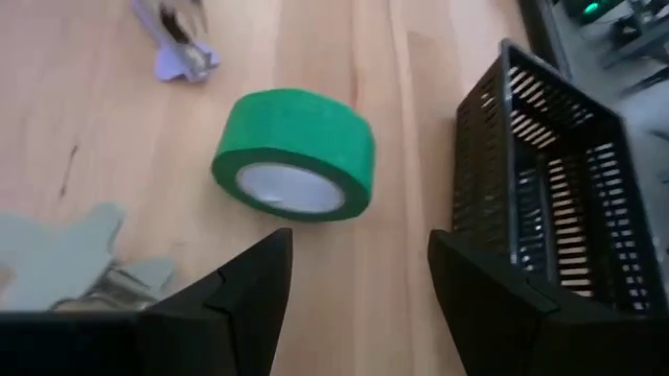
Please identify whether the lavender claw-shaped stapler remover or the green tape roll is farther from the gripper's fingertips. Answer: lavender claw-shaped stapler remover
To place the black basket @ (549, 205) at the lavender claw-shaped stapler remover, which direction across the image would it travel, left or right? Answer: left
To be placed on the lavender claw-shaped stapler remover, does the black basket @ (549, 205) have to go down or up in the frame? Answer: up
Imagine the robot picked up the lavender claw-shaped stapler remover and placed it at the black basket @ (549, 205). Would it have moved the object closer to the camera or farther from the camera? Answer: farther
